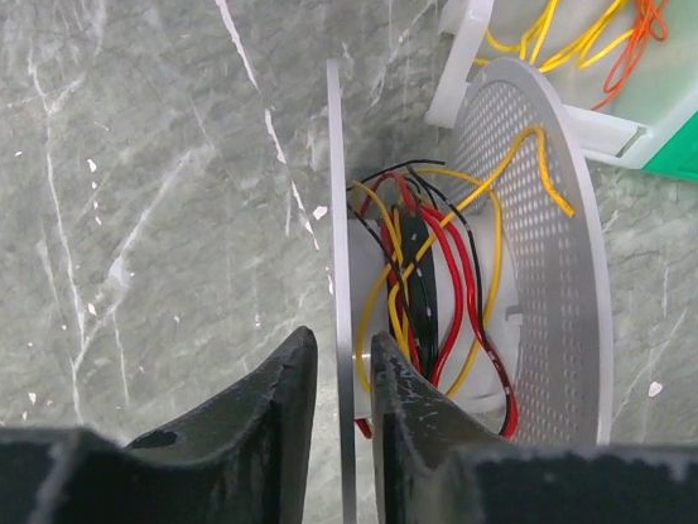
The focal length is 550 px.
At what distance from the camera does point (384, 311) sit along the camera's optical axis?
183 mm

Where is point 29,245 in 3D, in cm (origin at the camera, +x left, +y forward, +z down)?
(18.2, 31.4, -0.9)

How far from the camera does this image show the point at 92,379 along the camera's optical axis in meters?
0.330

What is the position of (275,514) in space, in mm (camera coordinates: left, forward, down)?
(11, 80, 37)

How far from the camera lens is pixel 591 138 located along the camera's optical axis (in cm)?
27.7

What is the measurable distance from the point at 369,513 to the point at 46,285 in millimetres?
242

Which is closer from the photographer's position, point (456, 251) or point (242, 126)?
point (456, 251)

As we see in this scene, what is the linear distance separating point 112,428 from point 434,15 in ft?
1.013

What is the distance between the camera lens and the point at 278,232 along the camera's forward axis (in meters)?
0.318

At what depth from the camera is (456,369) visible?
185 millimetres

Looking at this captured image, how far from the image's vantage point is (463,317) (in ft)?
0.597

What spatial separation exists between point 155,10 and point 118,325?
6.97 inches

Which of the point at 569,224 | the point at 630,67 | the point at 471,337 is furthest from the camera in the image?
the point at 630,67

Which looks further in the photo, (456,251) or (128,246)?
(128,246)

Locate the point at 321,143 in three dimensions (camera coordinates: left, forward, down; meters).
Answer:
(0.015, 0.310, -0.067)

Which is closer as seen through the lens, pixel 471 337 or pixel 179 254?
pixel 471 337

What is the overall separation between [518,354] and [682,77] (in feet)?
0.563

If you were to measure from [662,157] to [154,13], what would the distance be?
0.279 meters

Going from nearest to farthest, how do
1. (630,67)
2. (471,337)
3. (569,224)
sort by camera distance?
(569,224) → (471,337) → (630,67)

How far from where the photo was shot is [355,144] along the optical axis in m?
0.311

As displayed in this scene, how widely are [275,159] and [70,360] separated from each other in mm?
172

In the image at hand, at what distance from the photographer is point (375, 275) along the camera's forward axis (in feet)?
0.597

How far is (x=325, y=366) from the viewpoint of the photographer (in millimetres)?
333
